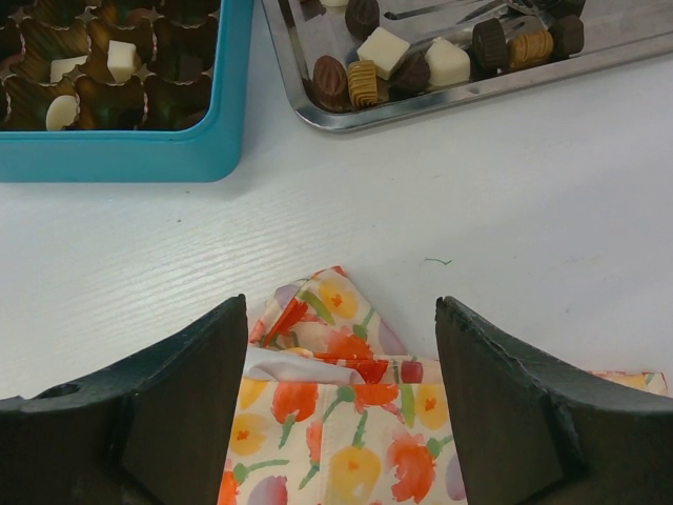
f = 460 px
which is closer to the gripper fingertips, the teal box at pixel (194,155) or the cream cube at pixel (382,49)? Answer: teal box
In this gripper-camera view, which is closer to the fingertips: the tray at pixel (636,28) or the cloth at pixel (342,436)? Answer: cloth
